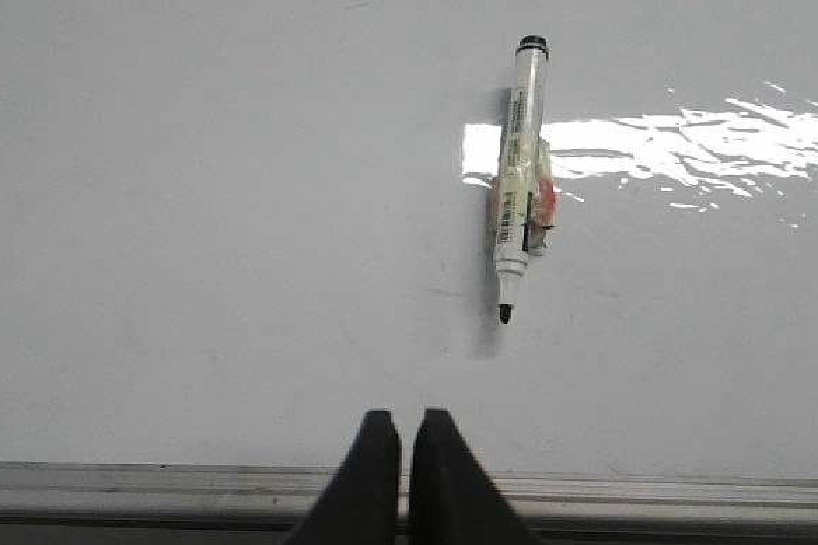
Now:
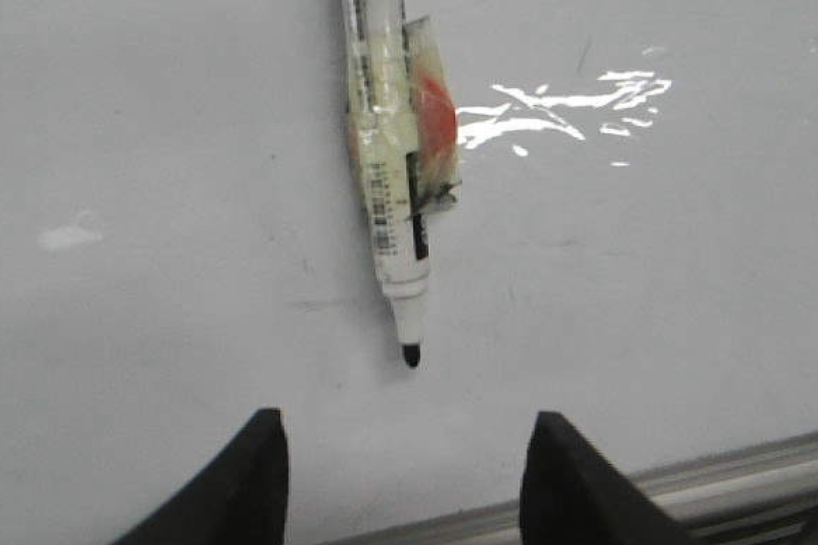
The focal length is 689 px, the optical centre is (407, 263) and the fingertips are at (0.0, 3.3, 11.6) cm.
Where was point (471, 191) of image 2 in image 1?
[555, 249]
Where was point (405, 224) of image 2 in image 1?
[520, 226]
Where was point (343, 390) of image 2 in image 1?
[447, 353]
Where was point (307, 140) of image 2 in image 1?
[463, 199]
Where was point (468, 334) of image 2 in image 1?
[539, 337]
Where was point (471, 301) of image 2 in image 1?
[544, 316]
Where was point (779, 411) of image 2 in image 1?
[757, 449]
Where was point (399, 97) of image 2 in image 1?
[531, 161]
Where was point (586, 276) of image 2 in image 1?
[624, 319]
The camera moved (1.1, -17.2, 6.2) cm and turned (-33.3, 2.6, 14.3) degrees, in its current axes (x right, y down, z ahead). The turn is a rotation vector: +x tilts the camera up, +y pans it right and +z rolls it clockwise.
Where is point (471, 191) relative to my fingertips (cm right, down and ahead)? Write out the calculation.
Same point in image 1: (555, 249)
Lens distortion: small
Corrected for the turn = (555, 249) rotated by (33.3, -2.6, -14.3) degrees = (484, -248)
Parallax in y = -248 - 191 = -439 px
Pixels from centre = -248 - 263 = -511 px
Depth = (focal length * move down - pixels from centre * move ahead) / parallax = (689 * (-17.2) - (-511) * 6.2) / (-439) = (-11850.8 - (-3168.2)) / (-439) = -8682.6 / (-439) = 19.8 cm
Right of the camera = (x - centre x) * depth / focal length = (471 - 407) * 19.8 / 689 = 1.8 cm
Down from the camera = (y - centre y) * depth / focal length = (191 - 263) * 19.8 / 689 = -2.1 cm
From the fingertips = (right, down, depth) - fingertips = (1.8, -2.1, 19.8) - (0.0, 3.3, 11.6) = (1.8, -5.4, 8.2) cm
Between the fingers? no
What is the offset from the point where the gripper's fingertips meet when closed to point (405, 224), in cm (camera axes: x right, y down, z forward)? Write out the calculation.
Same point in image 1: (520, 226)
Lens distortion: small
Corrected for the turn = (520, 226) rotated by (33.3, -2.6, -14.3) degrees = (437, -271)
Parallax in y = -271 - 224 = -495 px
Pixels from centre = -271 - 263 = -534 px
Depth = (focal length * move down - pixels from centre * move ahead) / parallax = (689 * (-17.2) - (-534) * 6.2) / (-495) = (-11850.8 - (-3310.8)) / (-495) = -8540 / (-495) = 17.3 cm
Right of the camera = (x - centre x) * depth / focal length = (405 - 407) * 17.3 / 689 = -0.1 cm
Down from the camera = (y - centre y) * depth / focal length = (224 - 263) * 17.3 / 689 = -1.0 cm
From the fingertips = (right, down, depth) - fingertips = (-0.1, -1.0, 17.3) - (0.0, 3.3, 11.6) = (-0.1, -4.3, 5.7) cm
Between the fingers? no
